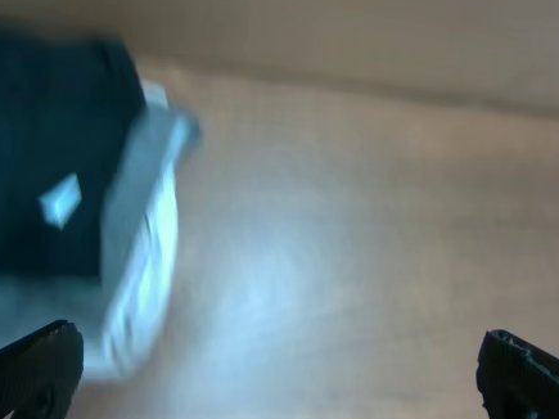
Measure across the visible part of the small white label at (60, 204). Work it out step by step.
Real span ~ 2.7 cm
Edge pixels: (43, 217), (78, 192)
Span in the image = sqrt((78 - 43)**2 + (217 - 192)**2) = 43 px
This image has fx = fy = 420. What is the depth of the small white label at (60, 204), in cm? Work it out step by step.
Distance from the camera = focal length * real span / span in the image = 420 * 2.7 / 43 = 26.4 cm
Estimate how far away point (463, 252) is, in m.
0.521
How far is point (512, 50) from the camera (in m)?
0.475
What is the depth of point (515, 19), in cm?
42.1
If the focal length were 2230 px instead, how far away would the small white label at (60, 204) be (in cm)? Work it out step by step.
Distance from the camera = focal length * real span / span in the image = 2230 * 2.7 / 43 = 140.0 cm
